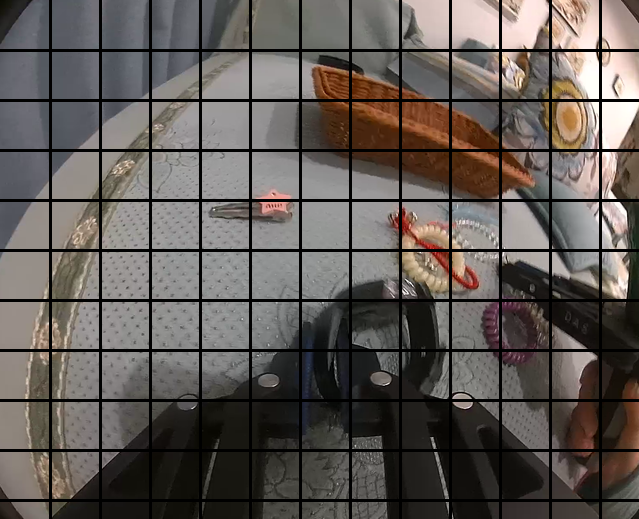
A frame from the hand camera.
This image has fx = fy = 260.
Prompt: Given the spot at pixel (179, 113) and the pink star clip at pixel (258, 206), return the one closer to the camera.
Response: It looks like the pink star clip at pixel (258, 206) is nearer.

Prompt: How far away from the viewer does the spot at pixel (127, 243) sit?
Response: It's roughly 13.7 cm from the lens.

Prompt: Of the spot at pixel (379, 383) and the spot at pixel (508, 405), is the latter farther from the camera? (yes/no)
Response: Yes.

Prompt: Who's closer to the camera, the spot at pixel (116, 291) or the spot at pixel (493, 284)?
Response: That would be the spot at pixel (116, 291).

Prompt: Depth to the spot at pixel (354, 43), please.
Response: Maybe 83.4 cm.

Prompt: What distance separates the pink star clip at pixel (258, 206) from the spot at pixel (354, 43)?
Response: roughly 112.8 cm

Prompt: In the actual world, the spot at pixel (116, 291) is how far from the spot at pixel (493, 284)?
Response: My estimate is 27.2 cm.

